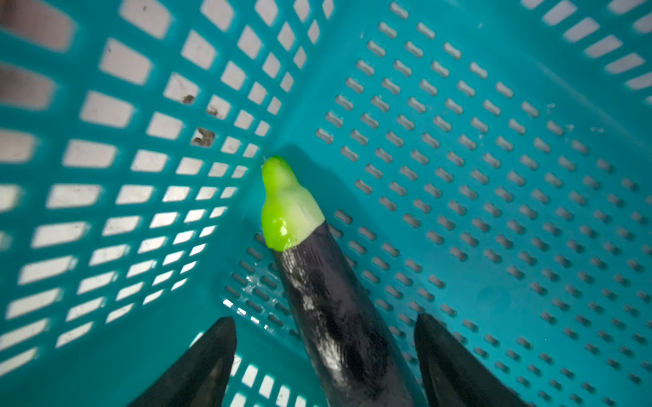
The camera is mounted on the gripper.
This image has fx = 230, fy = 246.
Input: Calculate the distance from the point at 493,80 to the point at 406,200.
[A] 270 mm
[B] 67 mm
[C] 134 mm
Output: B
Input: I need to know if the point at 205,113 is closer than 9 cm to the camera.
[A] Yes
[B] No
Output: A
